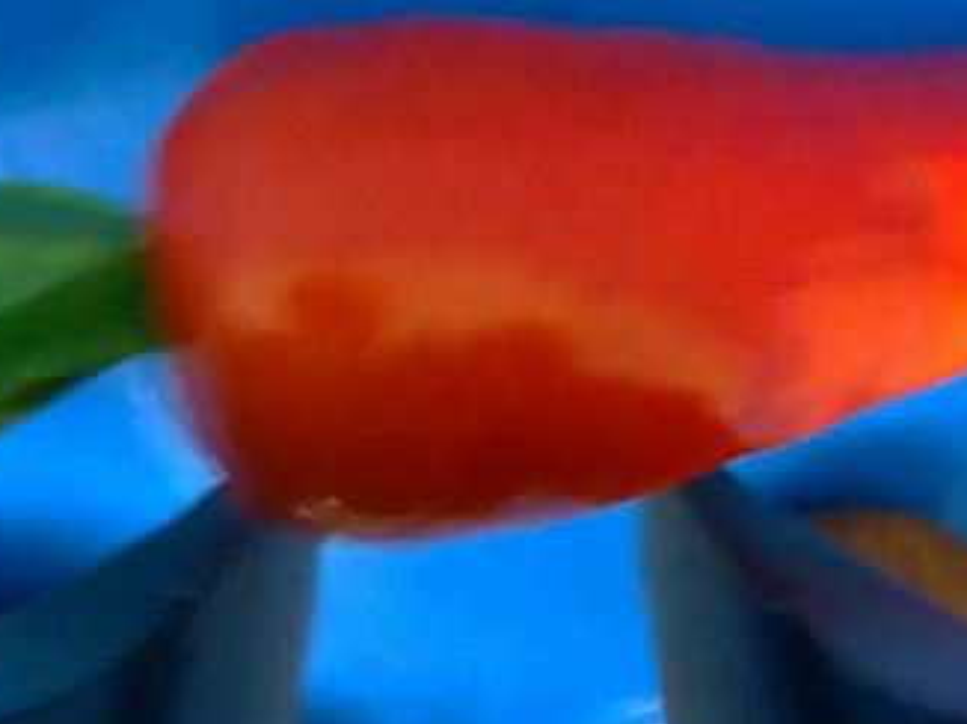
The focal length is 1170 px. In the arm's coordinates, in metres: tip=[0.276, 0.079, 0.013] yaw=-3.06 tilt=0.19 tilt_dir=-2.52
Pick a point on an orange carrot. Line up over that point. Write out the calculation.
Orange carrot: pixel (716, 268)
Where the gripper would land: (470, 419)
Offset right in the image ≈ 0.019 m
Offset up in the image ≈ 0.048 m
Image right, in the arm's axes = (cos(yaw), sin(yaw)) = (cos(-3.06), sin(-3.06)) = (-0.997, -0.082)
Image up, in the arm's axes = (-sin(yaw), cos(yaw)) = (0.082, -0.997)
Move = offset right · image right + offset up · image up = 0.019 · (-0.997, -0.082) + 0.048 · (0.082, -0.997) = (-0.015, -0.049) m
Target = tip + move = (0.276, 0.079) + (-0.015, -0.049) = (0.261, 0.030) m
Length of the move = √((-0.015)² + (-0.049)²) = 0.051 m
Already lined up (within 0.02 m)? 0.051 ≥ 0.02, so no
